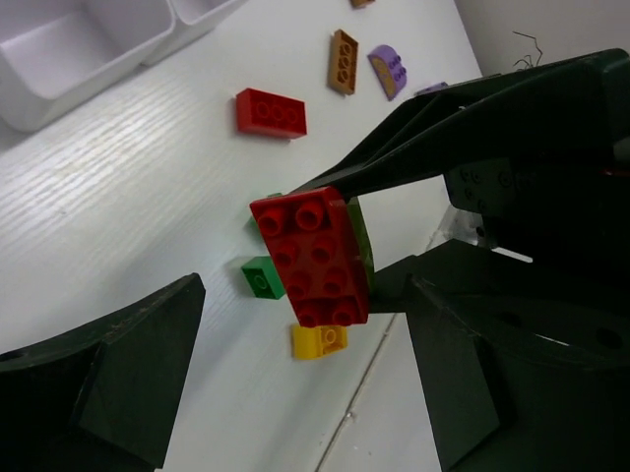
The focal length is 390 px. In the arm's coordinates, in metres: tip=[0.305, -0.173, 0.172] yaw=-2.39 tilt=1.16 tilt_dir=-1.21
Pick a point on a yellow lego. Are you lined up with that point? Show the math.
Yellow lego: at (313, 343)
Where the gripper would land if it went straight down: (287, 284)
Error right in the picture ≈ 0.142 m
Error up in the picture ≈ -0.050 m
Picture right, in the arm's axes = (cos(yaw), sin(yaw)) = (cos(-2.39), sin(-2.39)) = (-0.731, -0.683)
Picture up, in the arm's axes = (-sin(yaw), cos(yaw)) = (0.683, -0.731)
Move = error right * picture right + error up * picture up = 0.142 * (-0.731, -0.683) + (-0.050) * (0.683, -0.731) = (-0.138, -0.060) m
New position = tip + move = (0.305, -0.173) + (-0.138, -0.060) = (0.167, -0.233) m
Distance to move = sqrt((-0.138)^2 + (-0.060)^2) = 0.150 m
Lined up (within 0.02 m)? 0.150 >= 0.02, so no
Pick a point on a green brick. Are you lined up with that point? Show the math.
Green brick: at (261, 274)
Where the gripper would land if it went straight down: (287, 284)
Error right in the picture ≈ 0.082 m (measured in the arm's xy plane; from this camera angle, the point appears left of the landing spot)
Error up in the picture ≈ 0.011 m
Picture right, in the arm's axes = (cos(yaw), sin(yaw)) = (cos(-2.39), sin(-2.39)) = (-0.731, -0.683)
Picture up, in the arm's axes = (-sin(yaw), cos(yaw)) = (0.683, -0.731)
Move = error right * picture right + error up * picture up = 0.082 * (-0.731, -0.683) + 0.011 * (0.683, -0.731) = (-0.052, -0.064) m
New position = tip + move = (0.305, -0.173) + (-0.052, -0.064) = (0.253, -0.237) m
Distance to move = sqrt((-0.052)^2 + (-0.064)^2) = 0.082 m
Lined up (within 0.02 m)? 0.082 >= 0.02, so no
